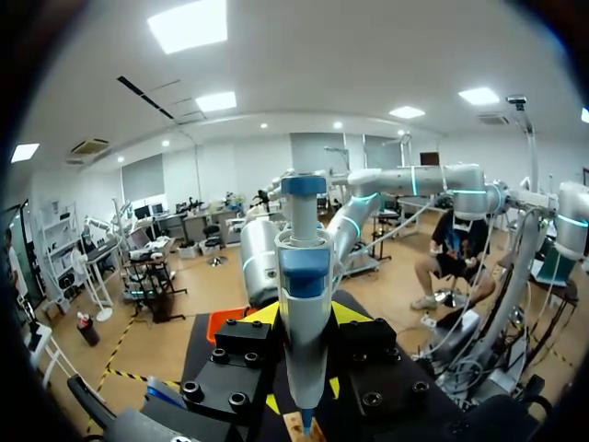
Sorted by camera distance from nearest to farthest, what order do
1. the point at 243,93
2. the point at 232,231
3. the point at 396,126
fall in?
the point at 232,231 < the point at 243,93 < the point at 396,126

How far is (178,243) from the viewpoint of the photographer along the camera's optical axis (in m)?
4.232

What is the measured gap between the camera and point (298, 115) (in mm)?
3495

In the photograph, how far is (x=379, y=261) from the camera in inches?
107.24

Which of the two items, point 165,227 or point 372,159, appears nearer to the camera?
point 165,227

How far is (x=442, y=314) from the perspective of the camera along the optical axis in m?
1.419

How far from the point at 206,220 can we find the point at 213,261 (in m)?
1.165

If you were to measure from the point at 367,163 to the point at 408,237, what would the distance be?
3.294 m

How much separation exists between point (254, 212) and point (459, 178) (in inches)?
81.62

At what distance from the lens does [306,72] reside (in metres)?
1.922

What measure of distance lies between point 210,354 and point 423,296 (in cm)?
210.7

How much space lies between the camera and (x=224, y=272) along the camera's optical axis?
108.56 inches

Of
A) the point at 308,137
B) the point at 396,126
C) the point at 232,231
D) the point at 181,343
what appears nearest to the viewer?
the point at 181,343

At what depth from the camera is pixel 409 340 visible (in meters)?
1.249

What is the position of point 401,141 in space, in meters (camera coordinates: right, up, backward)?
(2.496, 2.267, -4.162)

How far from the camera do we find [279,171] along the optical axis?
519.9 cm

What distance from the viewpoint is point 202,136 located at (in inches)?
151.57

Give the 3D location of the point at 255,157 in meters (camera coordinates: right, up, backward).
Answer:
(-1.305, 1.985, -4.924)

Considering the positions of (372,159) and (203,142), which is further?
(372,159)

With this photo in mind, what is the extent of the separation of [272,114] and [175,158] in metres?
3.132

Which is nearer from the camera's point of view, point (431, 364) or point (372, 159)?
point (431, 364)

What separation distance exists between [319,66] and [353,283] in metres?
2.729

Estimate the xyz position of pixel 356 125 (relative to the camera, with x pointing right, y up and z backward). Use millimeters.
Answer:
(1392, 2753, -4488)
